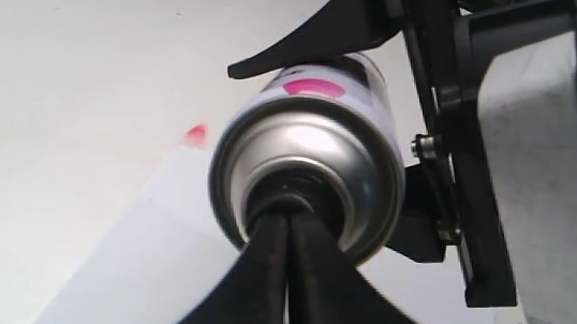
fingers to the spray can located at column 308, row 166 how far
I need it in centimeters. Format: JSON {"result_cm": 3}
